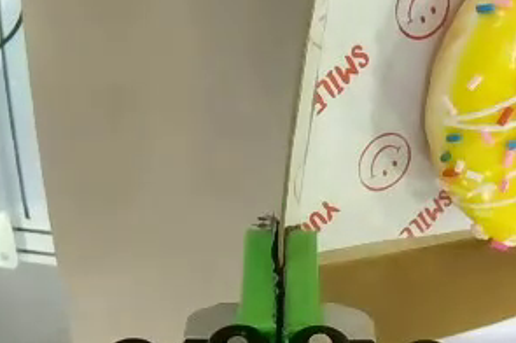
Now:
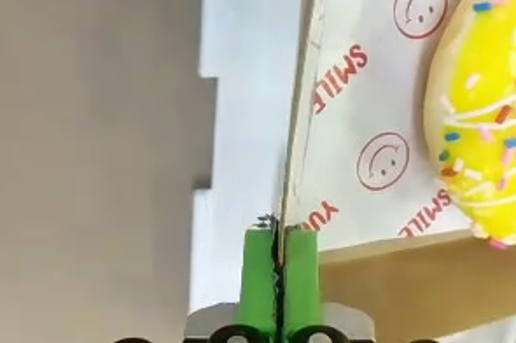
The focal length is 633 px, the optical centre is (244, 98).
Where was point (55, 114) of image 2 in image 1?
[218, 69]
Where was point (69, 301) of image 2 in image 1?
[223, 294]
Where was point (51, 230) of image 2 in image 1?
[207, 210]
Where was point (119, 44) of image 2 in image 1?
out of view
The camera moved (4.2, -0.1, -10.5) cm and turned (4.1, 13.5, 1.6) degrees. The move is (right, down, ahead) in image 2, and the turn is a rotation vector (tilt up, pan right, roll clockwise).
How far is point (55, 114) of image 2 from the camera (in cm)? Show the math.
Match in image 1: (218, 69)
Lens distortion: too large to triangulate
Depth by eye ≈ 50.6 cm
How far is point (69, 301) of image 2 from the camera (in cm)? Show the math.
Match in image 1: (223, 294)
Lens distortion: too large to triangulate
Depth by eye ≈ 56.3 cm
